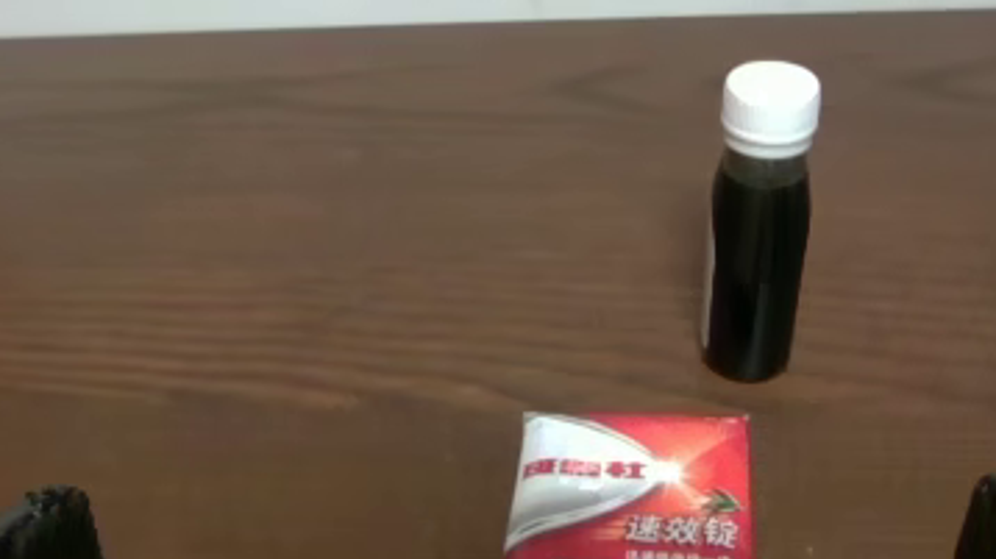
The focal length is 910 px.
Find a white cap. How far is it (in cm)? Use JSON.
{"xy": [769, 90], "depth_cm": 27.4}
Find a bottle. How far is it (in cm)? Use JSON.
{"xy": [758, 190], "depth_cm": 28.9}
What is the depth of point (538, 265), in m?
0.39
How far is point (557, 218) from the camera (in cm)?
41.9
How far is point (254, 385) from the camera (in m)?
0.34
